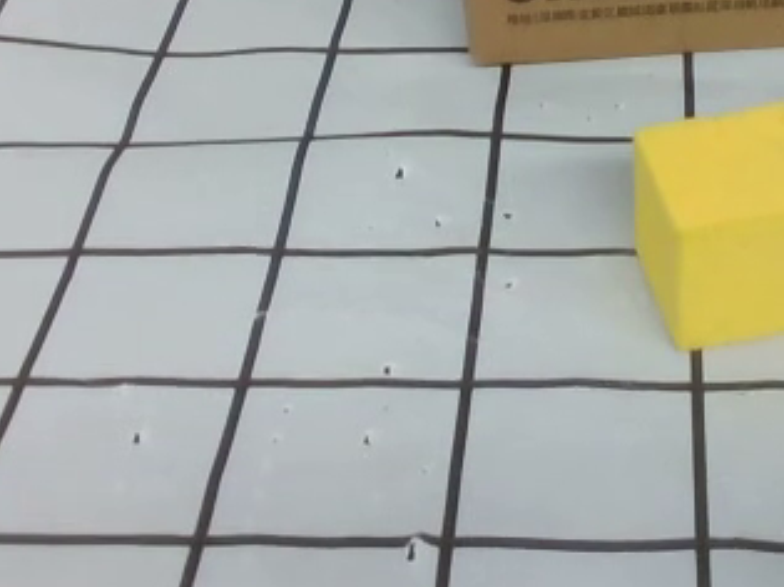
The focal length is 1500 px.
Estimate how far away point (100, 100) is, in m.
0.40
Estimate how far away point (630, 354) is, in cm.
31.9
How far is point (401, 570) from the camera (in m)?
0.28
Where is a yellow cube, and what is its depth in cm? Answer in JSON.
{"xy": [737, 225], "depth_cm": 29.9}
